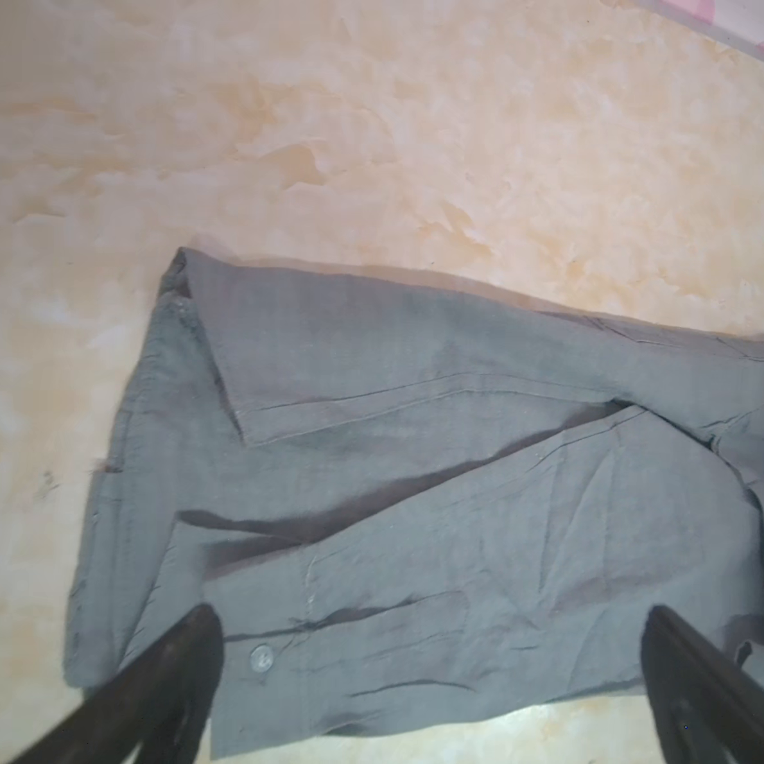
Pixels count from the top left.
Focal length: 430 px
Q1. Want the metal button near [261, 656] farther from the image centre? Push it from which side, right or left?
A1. right

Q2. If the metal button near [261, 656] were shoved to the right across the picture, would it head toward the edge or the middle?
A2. the middle

